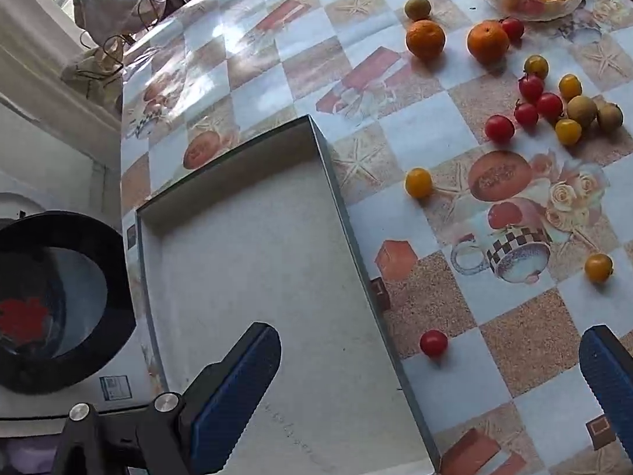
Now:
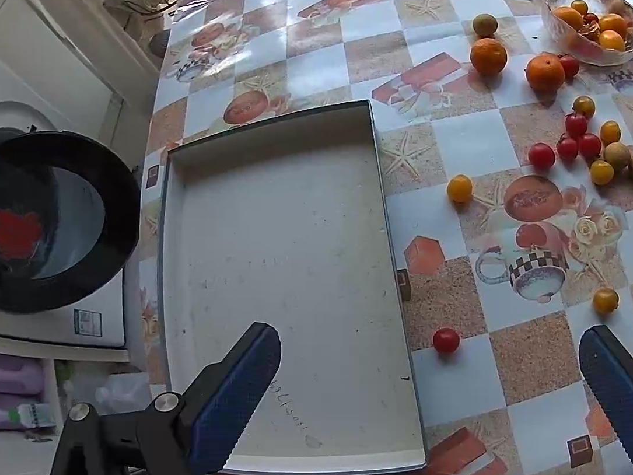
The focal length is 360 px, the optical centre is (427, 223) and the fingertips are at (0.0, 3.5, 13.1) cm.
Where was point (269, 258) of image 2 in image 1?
[245, 294]
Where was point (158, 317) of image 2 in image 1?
[160, 371]
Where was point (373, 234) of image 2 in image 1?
[340, 249]
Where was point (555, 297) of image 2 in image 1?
[543, 274]
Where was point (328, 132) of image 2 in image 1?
[278, 156]
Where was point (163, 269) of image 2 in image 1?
[154, 323]
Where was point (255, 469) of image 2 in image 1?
out of view
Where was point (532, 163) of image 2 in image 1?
[491, 139]
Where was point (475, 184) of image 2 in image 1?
[434, 174]
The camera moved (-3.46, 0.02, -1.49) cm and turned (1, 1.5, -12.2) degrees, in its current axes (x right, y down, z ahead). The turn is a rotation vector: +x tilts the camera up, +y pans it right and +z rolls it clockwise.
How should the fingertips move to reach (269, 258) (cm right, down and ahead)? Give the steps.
Same point in image 1: (245, 294)
Lens distortion: too large to triangulate
Estimated depth ≈ 28.1 cm
Right of the camera ≈ -13.3 cm
Down from the camera ≈ 3.0 cm
From the fingertips = (right, down, depth) - fingertips = (-13.3, 3.0, 28.1) - (0.0, 3.5, 13.1) = (-13.3, -0.5, 15.0) cm
Between the fingers? no
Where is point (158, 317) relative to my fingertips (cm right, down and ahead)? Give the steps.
Same point in image 1: (160, 371)
Lens distortion: too large to triangulate
Estimated depth ≈ 23.4 cm
Right of the camera ≈ -22.7 cm
Down from the camera ≈ 8.0 cm
From the fingertips = (right, down, depth) - fingertips = (-22.7, 8.0, 23.4) - (0.0, 3.5, 13.1) = (-22.7, 4.5, 10.3) cm
Between the fingers? no
